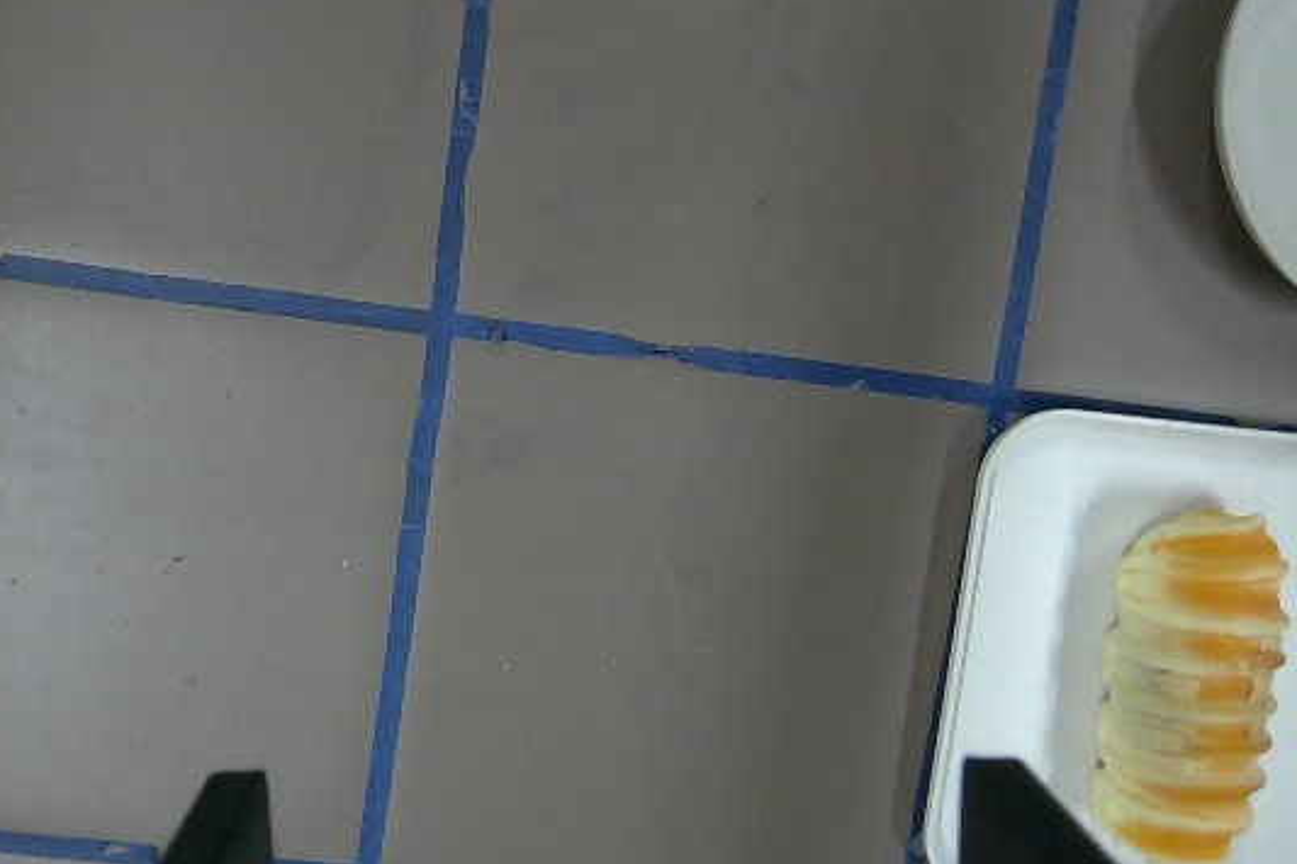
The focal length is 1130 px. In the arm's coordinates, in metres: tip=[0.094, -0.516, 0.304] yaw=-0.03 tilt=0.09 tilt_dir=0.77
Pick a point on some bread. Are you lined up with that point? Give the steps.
Bread: pixel (1191, 648)
Spot straight below the gripper: (507, 487)
Offset right in the picture: about 0.271 m
Offset up in the picture: about -0.070 m
Picture right, in the arm's axes = (cos(yaw), sin(yaw)) = (cos(-0.03), sin(-0.03)) = (1.000, -0.030)
Picture up, in the arm's axes = (-sin(yaw), cos(yaw)) = (0.030, 1.000)
Move = offset right * picture right + offset up * picture up = 0.271 * (1.000, -0.030) + (-0.070) * (0.030, 1.000) = (0.269, -0.078) m
Target = tip + move = (0.094, -0.516) + (0.269, -0.078) = (0.363, -0.594) m
Length of the move = sqrt(0.269^2 + (-0.078)^2) = 0.280 m
Lined up (within 0.02 m)? 0.280 >= 0.02, so no
